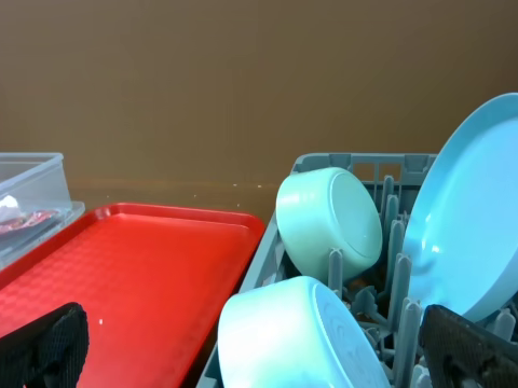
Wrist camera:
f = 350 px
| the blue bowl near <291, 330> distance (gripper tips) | 3 inches. |
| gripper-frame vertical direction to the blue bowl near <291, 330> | Down. |
